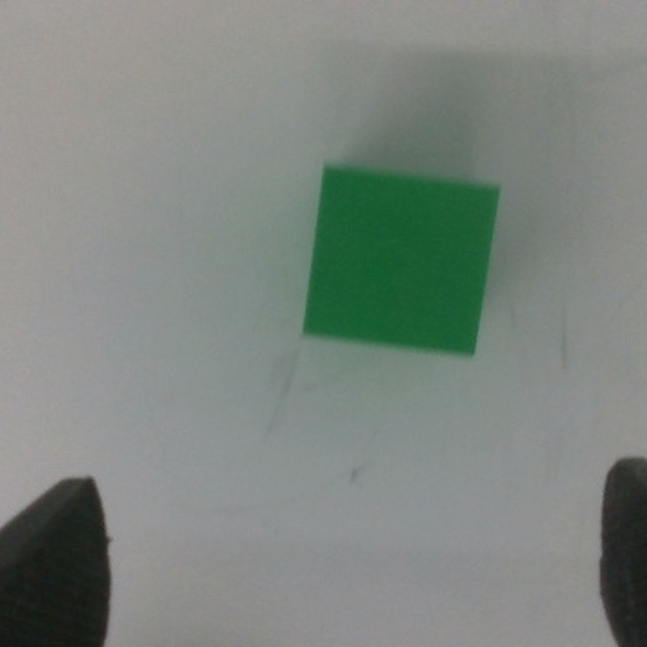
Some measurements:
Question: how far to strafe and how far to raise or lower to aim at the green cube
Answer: 0.6 inches right, 0.6 inches up

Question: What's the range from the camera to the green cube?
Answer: 9.0 inches

